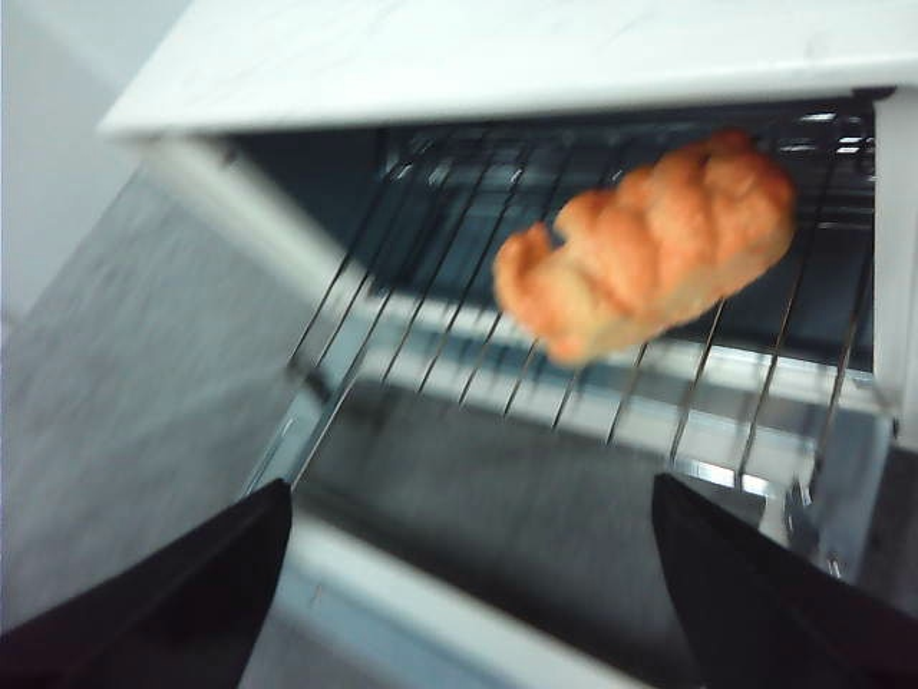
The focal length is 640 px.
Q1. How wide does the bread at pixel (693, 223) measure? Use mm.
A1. 54 millimeters, roughly.

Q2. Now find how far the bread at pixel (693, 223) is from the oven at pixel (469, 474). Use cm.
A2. I'd say 18.7 centimeters.

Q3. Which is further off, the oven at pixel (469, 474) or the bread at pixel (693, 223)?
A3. Looks like the oven.

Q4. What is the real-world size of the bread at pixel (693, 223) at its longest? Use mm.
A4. About 101 millimeters, I think.

